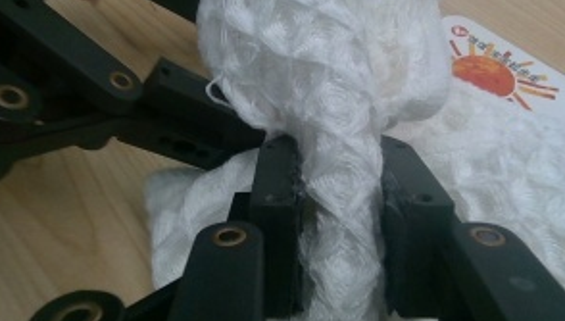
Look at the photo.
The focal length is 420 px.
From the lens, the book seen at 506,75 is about 14.9 cm away.
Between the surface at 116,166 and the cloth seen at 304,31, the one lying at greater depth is the surface at 116,166.
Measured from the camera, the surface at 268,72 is 8.5 cm away.
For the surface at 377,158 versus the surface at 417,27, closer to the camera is the surface at 377,158.
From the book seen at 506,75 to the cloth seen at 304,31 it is 10.3 cm.
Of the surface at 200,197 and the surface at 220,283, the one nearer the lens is the surface at 220,283.
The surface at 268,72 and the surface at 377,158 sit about 2.8 cm from each other.
